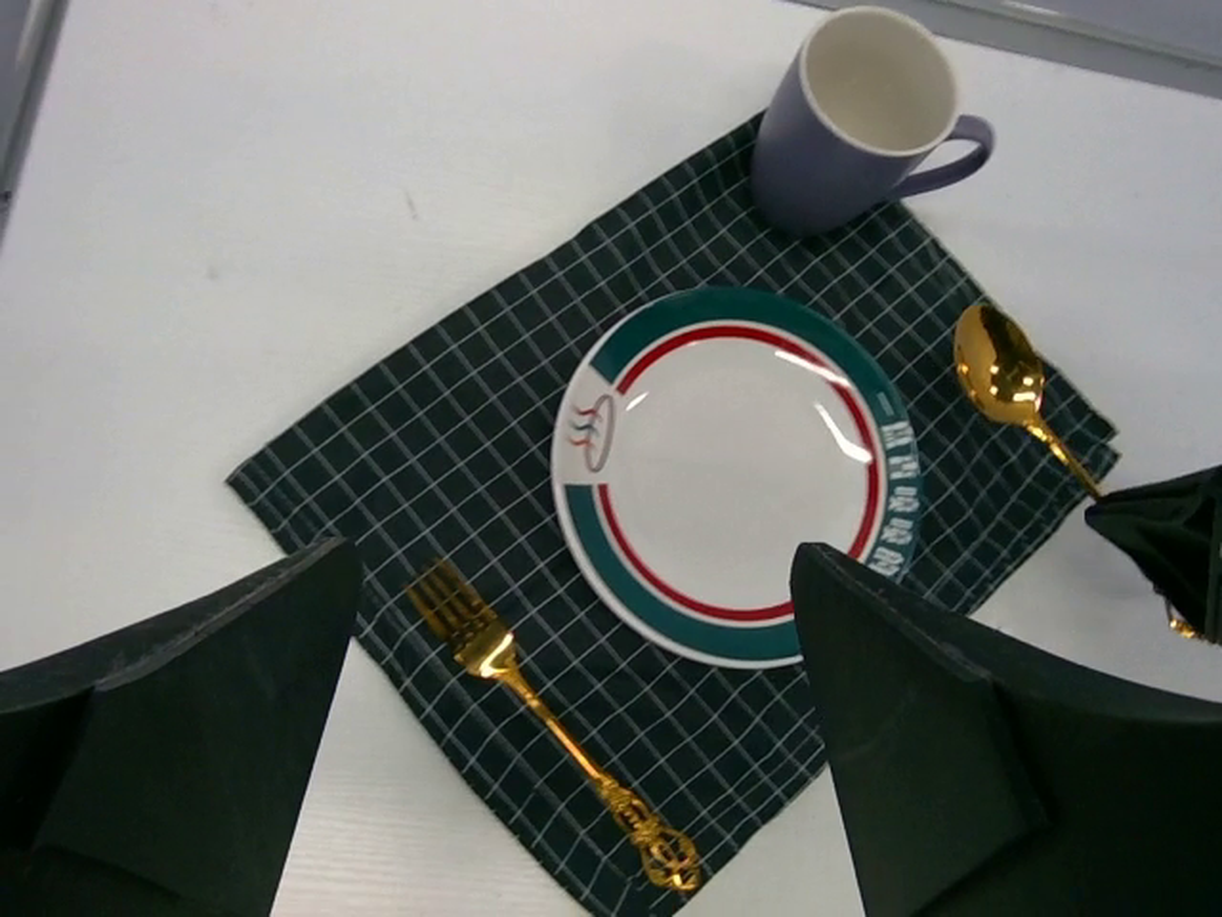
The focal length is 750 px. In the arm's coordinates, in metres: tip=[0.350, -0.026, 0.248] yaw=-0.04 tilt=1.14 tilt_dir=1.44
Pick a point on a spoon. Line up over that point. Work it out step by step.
Spoon: at (999, 367)
Spot straight below the gripper: (502, 617)
Gap right in the image ≈ 0.239 m
Gap up in the image ≈ 0.122 m
Image right, in the arm's axes = (cos(yaw), sin(yaw)) = (cos(-0.04), sin(-0.04)) = (0.999, -0.040)
Image up, in the arm's axes = (-sin(yaw), cos(yaw)) = (0.040, 0.999)
Move = gap right · image right + gap up · image up = 0.239 · (0.999, -0.040) + 0.122 · (0.040, 0.999) = (0.244, 0.112) m
Target = tip + move = (0.350, -0.026) + (0.244, 0.112) = (0.594, 0.086) m
Length of the move = √(0.244² + 0.112²) = 0.268 m
Already lined up (within 0.02 m)? 0.268 ≥ 0.02, so no
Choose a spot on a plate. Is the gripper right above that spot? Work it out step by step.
Plate: at (732, 430)
Spot straight below the gripper: (502, 617)
Gap right in the image ≈ 0.118 m
Gap up in the image ≈ 0.100 m
Image right, in the arm's axes = (cos(yaw), sin(yaw)) = (cos(-0.04), sin(-0.04)) = (0.999, -0.040)
Image up, in the arm's axes = (-sin(yaw), cos(yaw)) = (0.040, 0.999)
Move = gap right · image right + gap up · image up = 0.118 · (0.999, -0.040) + 0.100 · (0.040, 0.999) = (0.122, 0.095) m
Target = tip + move = (0.350, -0.026) + (0.122, 0.095) = (0.472, 0.069) m
Length of the move = √(0.122² + 0.095²) = 0.155 m
Lined up (within 0.02 m)? 0.155 ≥ 0.02, so no
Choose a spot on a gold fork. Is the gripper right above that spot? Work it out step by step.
Gold fork: at (447, 602)
Spot straight below the gripper: (502, 617)
Gap right in the image ≈ -0.027 m
Gap up in the image ≈ 0.007 m
Image right, in the arm's axes = (cos(yaw), sin(yaw)) = (cos(-0.04), sin(-0.04)) = (0.999, -0.040)
Image up, in the arm's axes = (-sin(yaw), cos(yaw)) = (0.040, 0.999)
Move = gap right · image right + gap up · image up = -0.027 · (0.999, -0.040) + 0.007 · (0.040, 0.999) = (-0.027, 0.008) m
Target = tip + move = (0.350, -0.026) + (-0.027, 0.008) = (0.323, -0.018) m
Length of the move = √((-0.027)² + 0.008²) = 0.028 m
Lined up (within 0.02 m)? 0.028 ≥ 0.02, so no
